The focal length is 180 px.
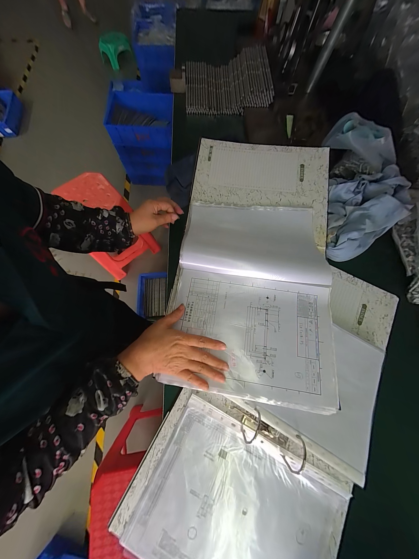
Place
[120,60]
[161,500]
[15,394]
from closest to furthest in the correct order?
[15,394], [161,500], [120,60]

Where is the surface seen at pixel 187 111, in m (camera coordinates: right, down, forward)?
(-0.074, -0.551, 0.598)

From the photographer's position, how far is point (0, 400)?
0.156 m

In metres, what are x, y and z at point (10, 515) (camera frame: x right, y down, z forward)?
(-0.186, 0.221, 0.170)

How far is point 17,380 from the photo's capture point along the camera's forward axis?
0.169 m

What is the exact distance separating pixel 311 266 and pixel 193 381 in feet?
1.030

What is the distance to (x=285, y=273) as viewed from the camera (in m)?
0.369

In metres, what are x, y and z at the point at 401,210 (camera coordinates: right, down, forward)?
(0.438, -0.156, 0.414)

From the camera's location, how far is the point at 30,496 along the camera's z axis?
192 mm

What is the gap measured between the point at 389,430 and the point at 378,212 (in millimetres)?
492

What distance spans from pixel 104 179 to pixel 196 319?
85.4 cm

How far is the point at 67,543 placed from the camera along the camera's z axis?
773 millimetres

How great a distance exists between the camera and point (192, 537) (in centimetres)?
29.3

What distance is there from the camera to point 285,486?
316mm

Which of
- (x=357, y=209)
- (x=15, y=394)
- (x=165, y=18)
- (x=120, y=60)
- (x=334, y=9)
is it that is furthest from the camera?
(x=120, y=60)

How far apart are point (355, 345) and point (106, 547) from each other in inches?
33.79

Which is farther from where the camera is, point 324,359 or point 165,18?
point 165,18

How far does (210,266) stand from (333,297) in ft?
0.966

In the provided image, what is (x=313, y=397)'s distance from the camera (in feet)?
1.004

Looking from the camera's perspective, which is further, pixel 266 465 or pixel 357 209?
pixel 357 209

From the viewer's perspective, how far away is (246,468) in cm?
32.4

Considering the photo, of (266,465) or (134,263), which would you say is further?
(134,263)

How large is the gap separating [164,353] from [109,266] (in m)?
0.856
